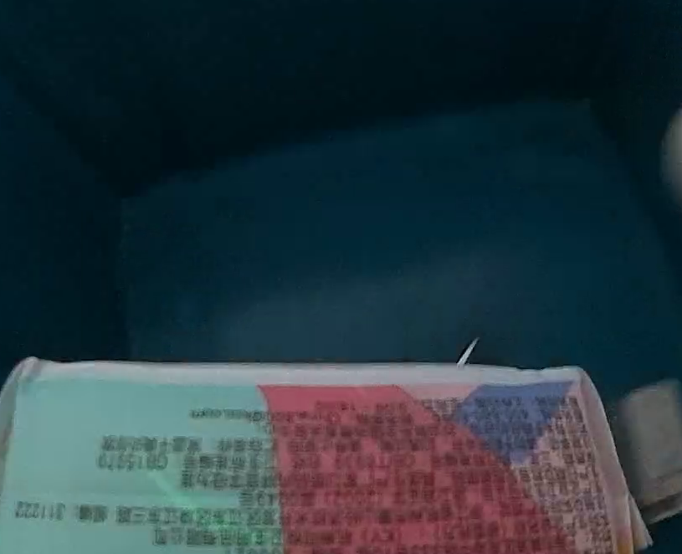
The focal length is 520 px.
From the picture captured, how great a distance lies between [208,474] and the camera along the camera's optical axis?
0.203 feet

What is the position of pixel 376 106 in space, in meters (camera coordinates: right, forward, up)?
(0.023, 0.299, 0.104)

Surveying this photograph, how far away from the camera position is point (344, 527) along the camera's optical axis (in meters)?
0.06

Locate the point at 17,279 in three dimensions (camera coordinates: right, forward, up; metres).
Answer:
(-0.138, 0.192, 0.005)

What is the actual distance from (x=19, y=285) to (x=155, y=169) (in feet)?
0.44

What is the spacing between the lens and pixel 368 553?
58 mm

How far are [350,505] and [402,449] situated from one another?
1.0 cm

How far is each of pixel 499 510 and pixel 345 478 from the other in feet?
0.07

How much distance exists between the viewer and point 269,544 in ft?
0.19

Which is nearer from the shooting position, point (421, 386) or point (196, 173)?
point (421, 386)

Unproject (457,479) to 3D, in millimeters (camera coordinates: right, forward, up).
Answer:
(16, 64, -27)

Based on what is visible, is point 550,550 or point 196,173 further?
point 196,173

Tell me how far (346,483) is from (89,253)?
0.24 m

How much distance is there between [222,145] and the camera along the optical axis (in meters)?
0.30

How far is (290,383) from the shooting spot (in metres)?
0.07

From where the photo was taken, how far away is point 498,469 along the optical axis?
6.5 cm

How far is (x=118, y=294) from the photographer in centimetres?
27.4

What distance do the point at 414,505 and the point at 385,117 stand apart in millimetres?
277

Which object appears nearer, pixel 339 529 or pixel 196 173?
pixel 339 529

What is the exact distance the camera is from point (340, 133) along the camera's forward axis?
1.009ft
